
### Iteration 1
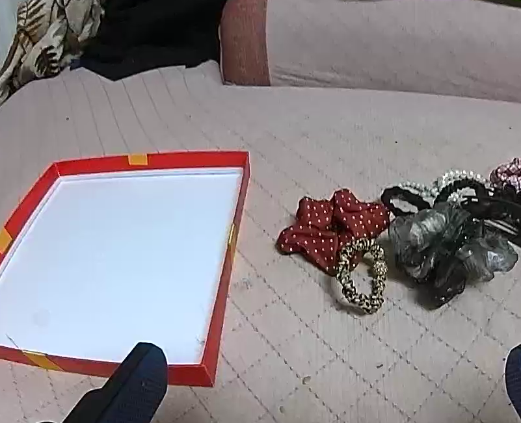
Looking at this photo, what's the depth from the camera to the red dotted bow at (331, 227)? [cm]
About 34.3 centimetres.

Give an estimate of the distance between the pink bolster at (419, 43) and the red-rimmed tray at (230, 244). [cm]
Around 48.9 centimetres, point to point.

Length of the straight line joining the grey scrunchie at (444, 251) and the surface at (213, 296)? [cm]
Estimated: 18.6 centimetres.


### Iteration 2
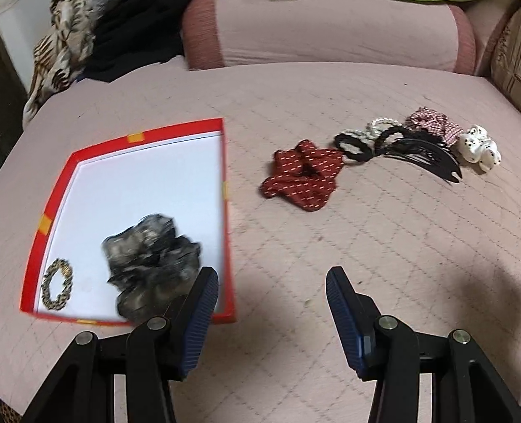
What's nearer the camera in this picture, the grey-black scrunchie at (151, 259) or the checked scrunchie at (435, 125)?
The grey-black scrunchie, I think.

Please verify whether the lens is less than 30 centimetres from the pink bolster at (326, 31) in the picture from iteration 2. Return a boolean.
False


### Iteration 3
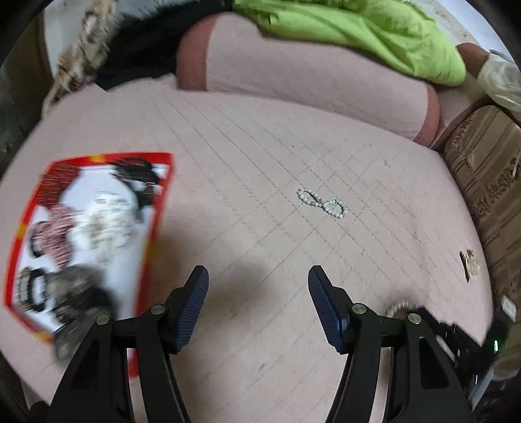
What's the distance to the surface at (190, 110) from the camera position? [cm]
34.9 centimetres or so.

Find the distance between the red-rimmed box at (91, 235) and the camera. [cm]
It's 18.2 centimetres away.

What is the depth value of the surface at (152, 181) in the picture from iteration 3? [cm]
About 22.3 centimetres.

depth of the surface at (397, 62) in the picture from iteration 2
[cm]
Looks like 49.7 centimetres.


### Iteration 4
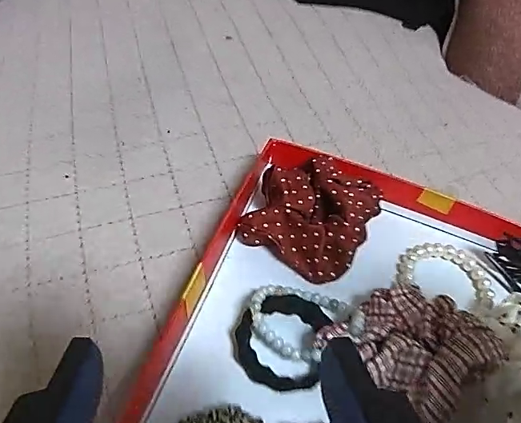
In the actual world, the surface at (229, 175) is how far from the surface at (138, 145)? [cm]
Best guess: 7.4 centimetres.

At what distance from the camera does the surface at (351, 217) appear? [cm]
28.0 centimetres or so.

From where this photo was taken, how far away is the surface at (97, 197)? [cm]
It's about 31.6 centimetres away.

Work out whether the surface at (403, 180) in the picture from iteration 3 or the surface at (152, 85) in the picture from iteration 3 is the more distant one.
The farther one is the surface at (152, 85) in the picture from iteration 3.

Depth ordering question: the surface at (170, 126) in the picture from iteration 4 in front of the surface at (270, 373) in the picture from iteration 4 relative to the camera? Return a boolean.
False

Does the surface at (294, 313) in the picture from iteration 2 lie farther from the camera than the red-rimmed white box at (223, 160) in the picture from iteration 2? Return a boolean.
False

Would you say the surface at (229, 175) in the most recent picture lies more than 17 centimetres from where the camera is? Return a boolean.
True

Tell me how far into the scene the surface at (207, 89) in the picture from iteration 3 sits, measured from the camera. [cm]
41.6 centimetres.

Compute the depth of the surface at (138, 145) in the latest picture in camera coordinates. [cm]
It's 35.9 centimetres away.

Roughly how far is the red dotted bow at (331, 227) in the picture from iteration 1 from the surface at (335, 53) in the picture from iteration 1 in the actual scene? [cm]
40.5 centimetres or so.

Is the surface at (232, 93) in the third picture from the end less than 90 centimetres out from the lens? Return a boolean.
True

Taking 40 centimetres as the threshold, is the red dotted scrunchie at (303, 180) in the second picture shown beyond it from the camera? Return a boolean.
False

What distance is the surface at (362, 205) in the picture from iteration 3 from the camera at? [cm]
Looks like 26.8 centimetres.

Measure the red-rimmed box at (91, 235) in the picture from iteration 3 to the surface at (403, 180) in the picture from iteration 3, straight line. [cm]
Looks like 51.6 centimetres.

